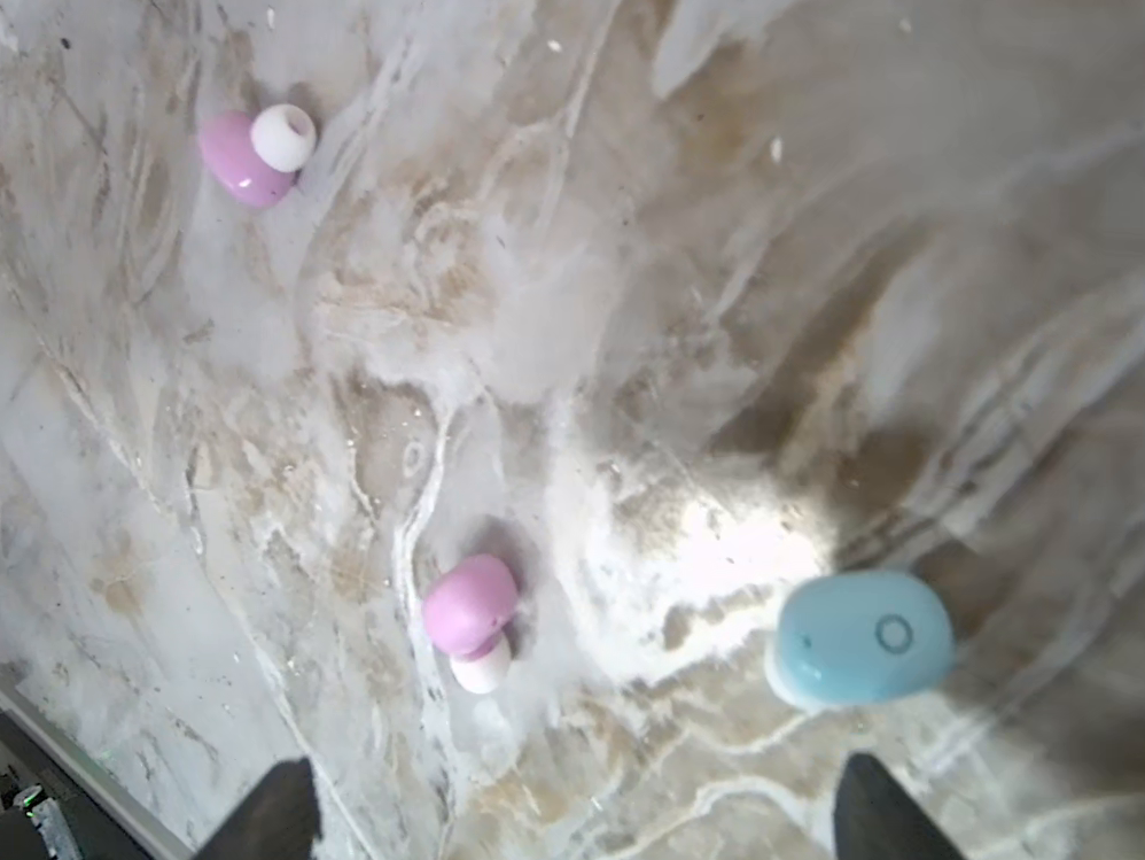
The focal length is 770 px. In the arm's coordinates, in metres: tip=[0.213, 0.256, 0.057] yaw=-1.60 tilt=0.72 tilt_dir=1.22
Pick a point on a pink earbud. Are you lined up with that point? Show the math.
Pink earbud: pixel (475, 613)
Spot straight below the gripper: (730, 636)
Offset right in the picture ≈ -0.046 m
Offset up in the picture ≈ -0.007 m (measured in the arm's xy plane; from this camera angle, the point appears above the landing spot)
Picture right, in the arm's axes = (cos(yaw), sin(yaw)) = (cos(-1.60), sin(-1.60)) = (-0.029, -1.000)
Picture up, in the arm's axes = (-sin(yaw), cos(yaw)) = (1.000, -0.029)
Move = offset right × picture right + offset up × picture up = -0.046 × (-0.029, -1.000) + (-0.007) × (1.000, -0.029) = (-0.006, 0.046) m
New position = tip + move = (0.213, 0.256) + (-0.006, 0.046) = (0.207, 0.302) m
Distance to move = √((-0.006)² + 0.046²) = 0.046 m
Lined up (within 0.02 m)? 0.046 ≥ 0.02, so no
